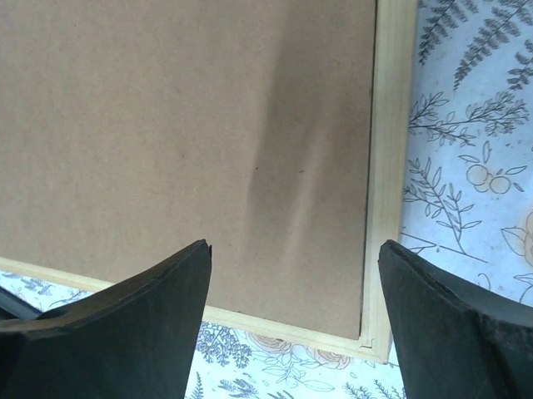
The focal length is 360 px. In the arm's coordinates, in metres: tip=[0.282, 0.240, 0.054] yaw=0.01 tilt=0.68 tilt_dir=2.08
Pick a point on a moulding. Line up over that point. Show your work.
Moulding: pixel (393, 125)
Spot straight below the gripper: (320, 220)
Offset right in the image ≈ 0.032 m
Offset up in the image ≈ 0.048 m
Image right, in the arm's axes = (cos(yaw), sin(yaw)) = (cos(0.01), sin(0.01)) = (1.000, 0.010)
Image up, in the arm's axes = (-sin(yaw), cos(yaw)) = (-0.010, 1.000)
Move = offset right × image right + offset up × image up = 0.032 × (1.000, 0.010) + 0.048 × (-0.010, 1.000) = (0.032, 0.048) m
Goal = tip + move = (0.282, 0.240) + (0.032, 0.048) = (0.314, 0.288) m
Distance to move = √(0.032² + 0.048²) = 0.058 m
Lined up already (within 0.02 m)? 0.058 ≥ 0.02, so no
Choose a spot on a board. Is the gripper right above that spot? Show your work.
Board: pixel (147, 109)
Spot straight below the gripper: (320, 220)
Offset right in the image ≈ -0.099 m
Offset up in the image ≈ 0.055 m
Image right, in the arm's axes = (cos(yaw), sin(yaw)) = (cos(0.01), sin(0.01)) = (1.000, 0.010)
Image up, in the arm's axes = (-sin(yaw), cos(yaw)) = (-0.010, 1.000)
Move = offset right × image right + offset up × image up = -0.099 × (1.000, 0.010) + 0.055 × (-0.010, 1.000) = (-0.100, 0.054) m
Goal = tip + move = (0.282, 0.240) + (-0.100, 0.054) = (0.182, 0.294) m
Distance to move = √((-0.100)² + 0.054²) = 0.114 m
Lined up (within 0.02 m)? 0.114 ≥ 0.02, so no
